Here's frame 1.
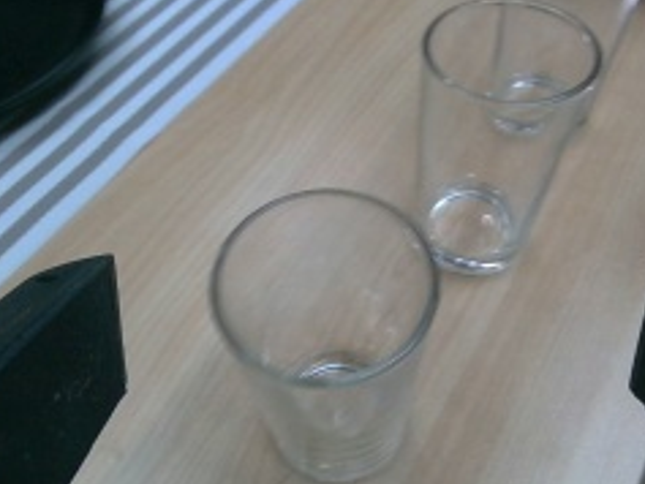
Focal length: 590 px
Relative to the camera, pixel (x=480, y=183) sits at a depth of 23.2 centimetres.
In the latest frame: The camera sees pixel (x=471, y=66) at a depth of 24.8 centimetres.
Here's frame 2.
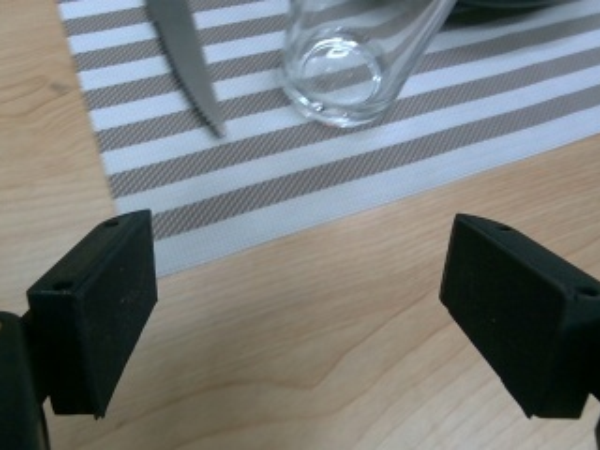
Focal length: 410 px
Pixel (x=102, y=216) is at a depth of 15.4 centimetres.
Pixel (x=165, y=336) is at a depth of 14.3 centimetres.
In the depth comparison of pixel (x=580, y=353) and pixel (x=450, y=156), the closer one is pixel (x=580, y=353).
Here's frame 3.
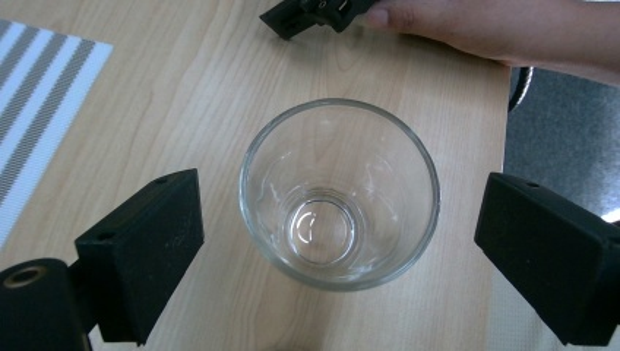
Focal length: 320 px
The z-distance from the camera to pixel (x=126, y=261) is 6.3 centimetres.
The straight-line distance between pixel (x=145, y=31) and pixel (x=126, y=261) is 23.9 centimetres.
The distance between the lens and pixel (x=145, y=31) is 24.3 centimetres.
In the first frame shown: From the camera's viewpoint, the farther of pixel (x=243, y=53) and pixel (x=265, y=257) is pixel (x=243, y=53).
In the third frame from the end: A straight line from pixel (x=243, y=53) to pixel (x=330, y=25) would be 6.3 centimetres long.
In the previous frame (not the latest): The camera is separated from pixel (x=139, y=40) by 18.8 centimetres.
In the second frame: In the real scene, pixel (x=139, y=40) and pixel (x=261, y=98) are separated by 6.6 centimetres, point to point.
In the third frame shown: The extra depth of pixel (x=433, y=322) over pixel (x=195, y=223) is 9.6 centimetres.
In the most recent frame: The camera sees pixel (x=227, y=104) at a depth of 22.8 centimetres.
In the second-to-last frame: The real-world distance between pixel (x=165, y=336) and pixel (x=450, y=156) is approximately 14.8 centimetres.
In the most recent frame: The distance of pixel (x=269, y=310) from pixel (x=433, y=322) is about 9.9 centimetres.
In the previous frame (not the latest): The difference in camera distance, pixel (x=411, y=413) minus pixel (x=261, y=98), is -3.8 centimetres.
